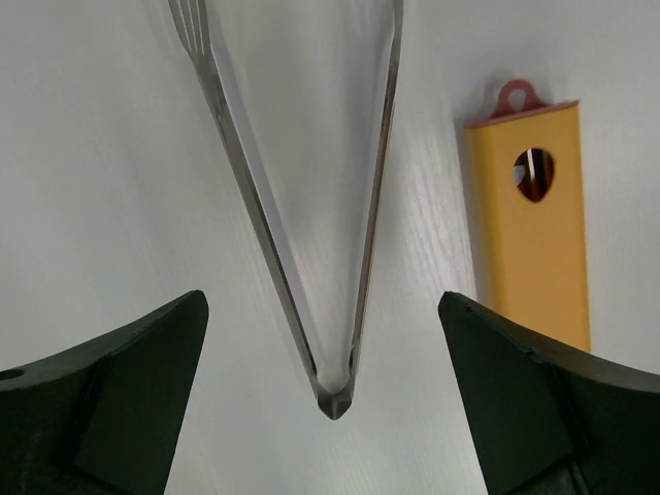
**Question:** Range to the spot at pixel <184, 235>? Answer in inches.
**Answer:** 9.5 in

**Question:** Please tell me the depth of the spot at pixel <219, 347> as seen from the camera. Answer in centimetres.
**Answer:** 26.2 cm

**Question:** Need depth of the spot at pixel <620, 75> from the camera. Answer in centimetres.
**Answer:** 20.8 cm

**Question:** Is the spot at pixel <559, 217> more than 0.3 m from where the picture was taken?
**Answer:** no

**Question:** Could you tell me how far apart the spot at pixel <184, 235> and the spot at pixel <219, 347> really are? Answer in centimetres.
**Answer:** 7.6 cm

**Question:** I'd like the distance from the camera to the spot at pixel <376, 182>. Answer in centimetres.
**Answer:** 22.8 cm

